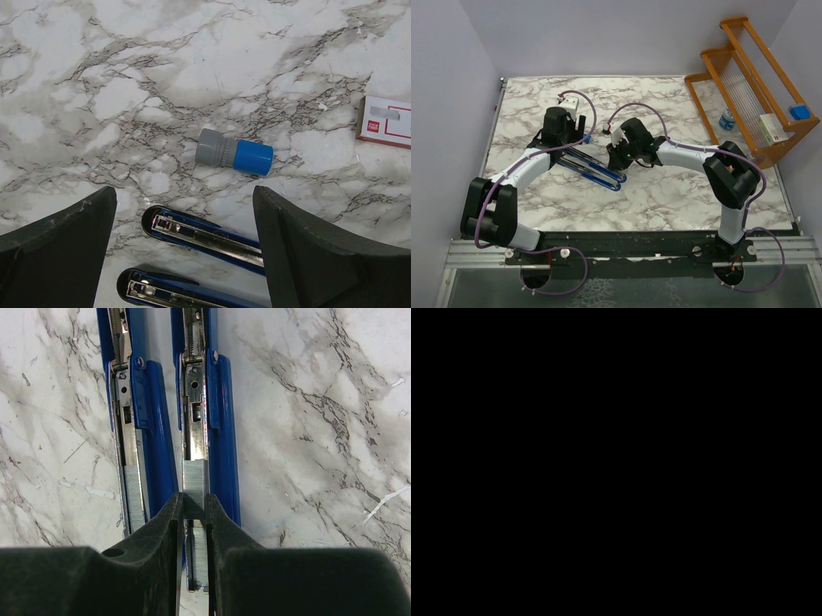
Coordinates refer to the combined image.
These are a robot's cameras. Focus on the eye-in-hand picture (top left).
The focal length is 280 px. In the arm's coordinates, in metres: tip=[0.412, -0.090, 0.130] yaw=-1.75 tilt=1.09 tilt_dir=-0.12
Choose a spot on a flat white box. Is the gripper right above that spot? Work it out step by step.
Flat white box: at (401, 123)
Where the gripper would land: (201, 203)
Gap right in the picture: about 0.179 m
Gap up in the picture: about 0.068 m
Picture right, in the arm's axes = (cos(yaw), sin(yaw)) = (cos(-1.75), sin(-1.75)) = (-0.178, -0.984)
Picture up, in the arm's axes = (-sin(yaw), cos(yaw)) = (0.984, -0.178)
Move = gap right * picture right + gap up * picture up = 0.179 * (-0.178, -0.984) + 0.068 * (0.984, -0.178) = (0.035, -0.188) m
New position = tip + move = (0.412, -0.090) + (0.035, -0.188) = (0.447, -0.278) m
Length of the move = sqrt(0.035^2 + (-0.188)^2) = 0.191 m
Lined up (within 0.02 m)? 0.191 >= 0.02, so no
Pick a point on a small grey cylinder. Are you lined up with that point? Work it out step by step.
Small grey cylinder: at (234, 152)
Where the gripper would land: (201, 203)
Gap right in the picture: about 0.030 m
Gap up in the picture: about 0.041 m
Picture right, in the arm's axes = (cos(yaw), sin(yaw)) = (cos(-1.75), sin(-1.75)) = (-0.178, -0.984)
Picture up, in the arm's axes = (-sin(yaw), cos(yaw)) = (0.984, -0.178)
Move = gap right * picture right + gap up * picture up = 0.030 * (-0.178, -0.984) + 0.041 * (0.984, -0.178) = (0.035, -0.037) m
New position = tip + move = (0.412, -0.090) + (0.035, -0.037) = (0.447, -0.127) m
Length of the move = sqrt(0.035^2 + (-0.037)^2) = 0.051 m
Lined up (within 0.02 m)? 0.051 >= 0.02, so no
